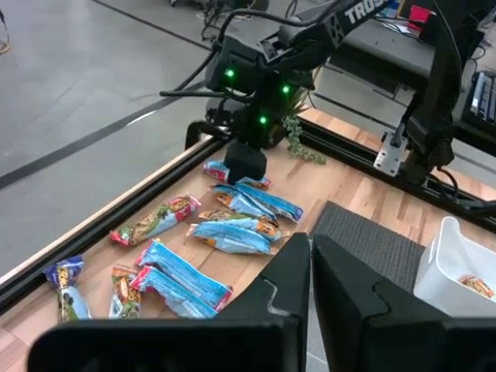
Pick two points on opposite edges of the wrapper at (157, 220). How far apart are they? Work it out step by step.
Physical size ≈ 12.3 cm
Endpoints: (119, 242), (196, 199)
Size in pixels = √((196 − 119)² + (242 − 199)²) = 88 px
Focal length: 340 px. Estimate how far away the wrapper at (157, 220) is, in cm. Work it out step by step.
Depth = focal length × physical size ÷ size in pixels = 340 × 12.3 ÷ 88 = 47.5 cm
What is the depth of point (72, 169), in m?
1.666
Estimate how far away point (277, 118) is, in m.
0.517
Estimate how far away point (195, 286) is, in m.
0.405
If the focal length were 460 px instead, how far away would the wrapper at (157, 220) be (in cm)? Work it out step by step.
Depth = focal length × physical size ÷ size in pixels = 460 × 12.3 ÷ 88 = 64.3 cm
